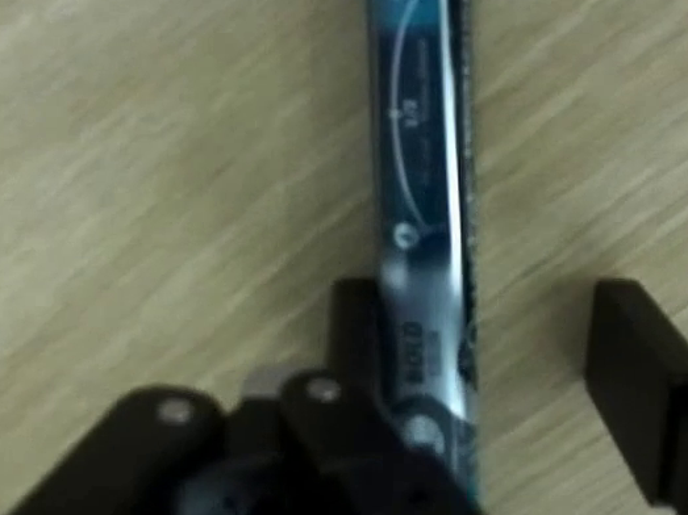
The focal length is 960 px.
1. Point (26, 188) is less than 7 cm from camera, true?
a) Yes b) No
b)
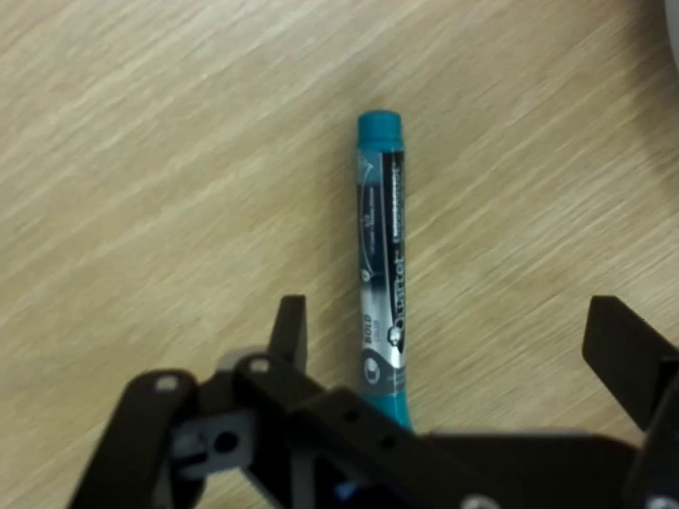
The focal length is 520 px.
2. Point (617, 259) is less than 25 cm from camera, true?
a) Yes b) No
a)
